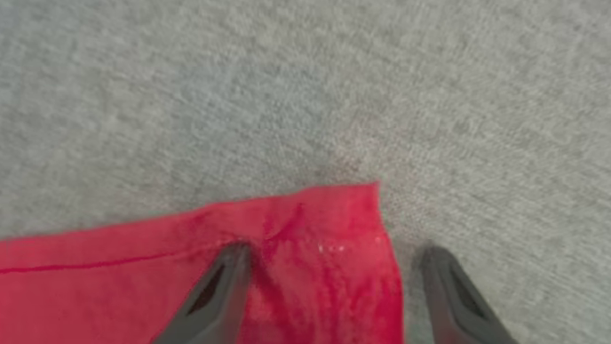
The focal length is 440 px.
The distance between the lens and the spot at pixel x=432, y=250 is 3.7 inches.
The spot at pixel x=609, y=130 lies at a distance from the spot at pixel x=48, y=53 of about 5.0 inches.
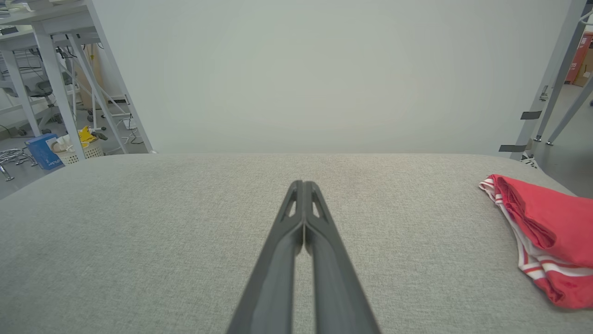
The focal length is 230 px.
The distance between the lens and the spot at pixel x=114, y=282 is 9.6 inches.
The spot at pixel x=169, y=168 lies at a distance from the spot at pixel x=322, y=111 of about 16.5 inches.
